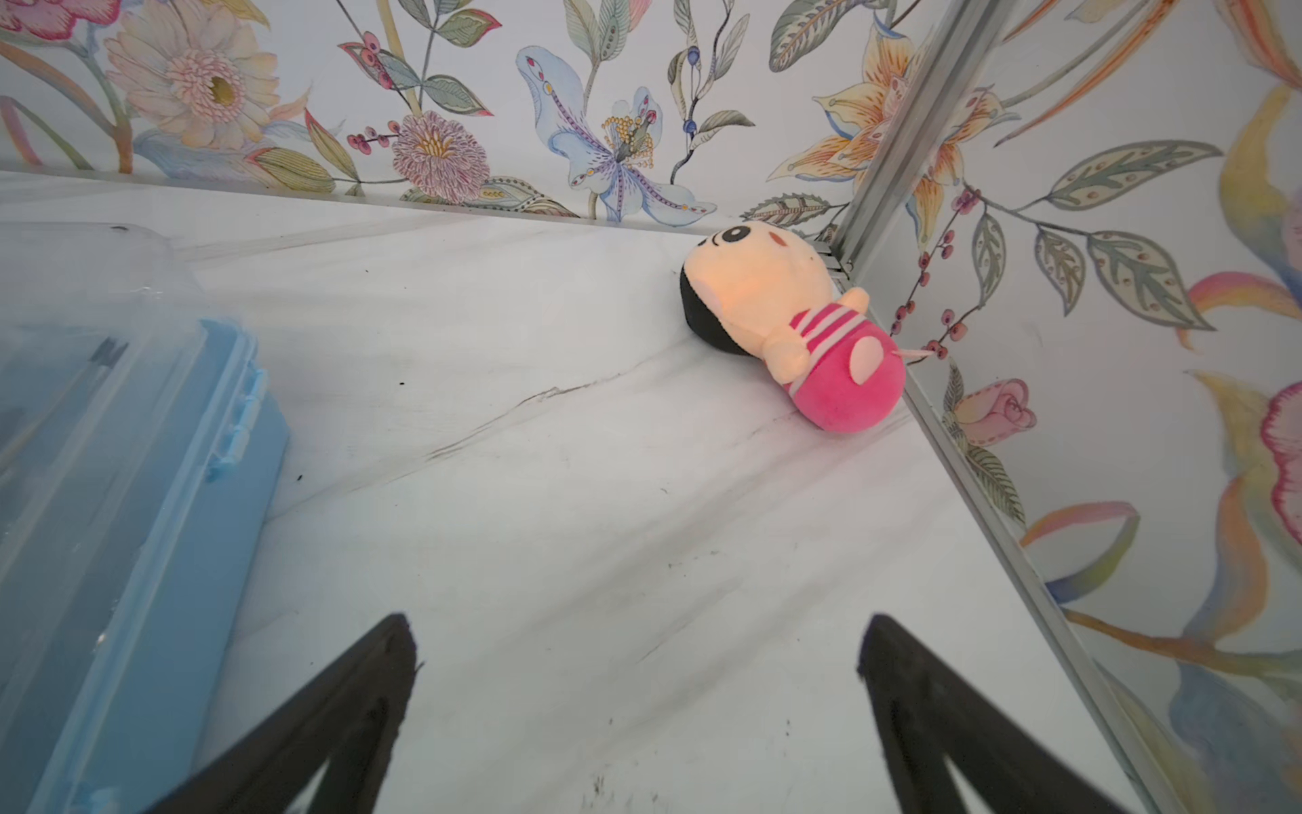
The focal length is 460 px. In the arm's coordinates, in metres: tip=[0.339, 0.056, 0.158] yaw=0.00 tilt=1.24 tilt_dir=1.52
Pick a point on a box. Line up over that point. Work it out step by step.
Box: at (127, 458)
Going straight down, the gripper lands at: (581, 756)
Error right in the image ≈ -0.178 m
Error up in the image ≈ 0.070 m
Image right, in the arm's axes = (cos(yaw), sin(yaw)) = (cos(0.00), sin(0.00)) = (1.000, 0.000)
Image up, in the arm's axes = (-sin(yaw), cos(yaw)) = (0.000, 1.000)
Move = error right × image right + error up × image up = -0.178 × (1.000, 0.000) + 0.070 × (0.000, 1.000) = (-0.178, 0.070) m
New position = tip + move = (0.339, 0.056) + (-0.178, 0.070) = (0.161, 0.126) m
Distance to move = √((-0.178)² + 0.070²) = 0.191 m
Lined up before moving (within 0.02 m)? 0.191 ≥ 0.02, so no
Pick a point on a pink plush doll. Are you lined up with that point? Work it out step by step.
Pink plush doll: at (795, 331)
Going straight down, the gripper lands at: (581, 756)
Error right in the image ≈ 0.128 m
Error up in the image ≈ 0.214 m
Image right, in the arm's axes = (cos(yaw), sin(yaw)) = (cos(0.00), sin(0.00)) = (1.000, 0.000)
Image up, in the arm's axes = (-sin(yaw), cos(yaw)) = (0.000, 1.000)
Move = error right × image right + error up × image up = 0.128 × (1.000, 0.000) + 0.214 × (0.000, 1.000) = (0.128, 0.214) m
New position = tip + move = (0.339, 0.056) + (0.128, 0.214) = (0.467, 0.270) m
Distance to move = √(0.128² + 0.214²) = 0.249 m
Lined up (within 0.02 m)? 0.249 ≥ 0.02, so no
